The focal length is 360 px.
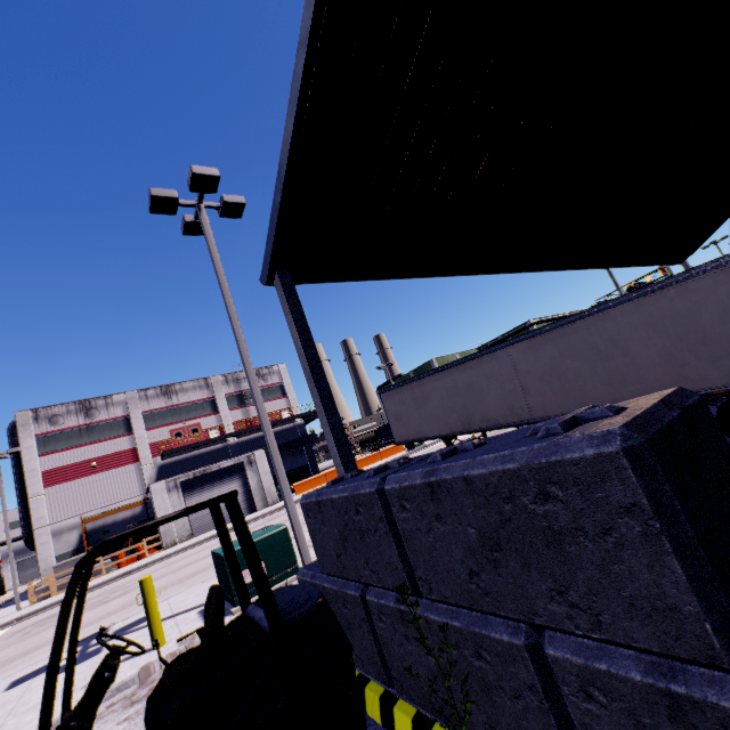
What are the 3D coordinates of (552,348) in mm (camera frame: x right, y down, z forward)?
(5615, -495, 10922)

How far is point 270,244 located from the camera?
600 centimetres

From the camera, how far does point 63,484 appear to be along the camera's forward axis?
31344 mm

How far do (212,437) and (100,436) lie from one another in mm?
9695

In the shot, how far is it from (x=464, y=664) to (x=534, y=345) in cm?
1027

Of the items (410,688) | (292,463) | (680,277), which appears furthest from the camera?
(292,463)

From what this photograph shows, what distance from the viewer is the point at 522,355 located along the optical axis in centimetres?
1173

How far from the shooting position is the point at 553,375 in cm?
1104

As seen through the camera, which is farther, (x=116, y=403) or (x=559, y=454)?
(x=116, y=403)

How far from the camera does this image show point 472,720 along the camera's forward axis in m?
2.61

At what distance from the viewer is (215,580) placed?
1029 centimetres

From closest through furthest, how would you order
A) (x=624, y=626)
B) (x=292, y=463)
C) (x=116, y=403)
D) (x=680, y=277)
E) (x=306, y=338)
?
(x=624, y=626), (x=306, y=338), (x=680, y=277), (x=116, y=403), (x=292, y=463)

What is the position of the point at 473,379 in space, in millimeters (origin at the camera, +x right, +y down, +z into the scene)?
(4017, 526, 13461)

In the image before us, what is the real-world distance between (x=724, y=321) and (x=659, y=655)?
30.4 feet

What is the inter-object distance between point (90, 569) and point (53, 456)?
38.4m

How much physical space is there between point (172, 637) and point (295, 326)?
6192 mm

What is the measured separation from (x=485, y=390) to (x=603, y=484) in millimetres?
11997

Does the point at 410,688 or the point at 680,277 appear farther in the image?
the point at 680,277

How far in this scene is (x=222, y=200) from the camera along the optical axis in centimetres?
1019

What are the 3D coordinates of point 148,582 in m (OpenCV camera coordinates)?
(-3.96, 3.98, 6.69)

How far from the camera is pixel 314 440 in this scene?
43.1 meters

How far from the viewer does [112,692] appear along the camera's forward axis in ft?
18.1

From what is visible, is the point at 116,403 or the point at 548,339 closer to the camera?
the point at 548,339
